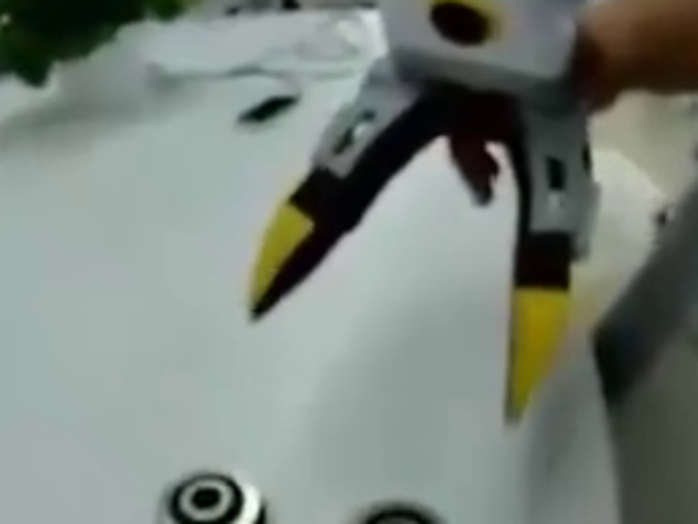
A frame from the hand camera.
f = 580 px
From where the camera is, is the surface at (221, 242) the more distant one compared to the surface at (248, 118)?
no
Is the surface at (23, 514) less than 38 cm out from the lens?
yes
So how far away from us is the surface at (66, 71) in this picture? Use centimeters.
74.6 cm
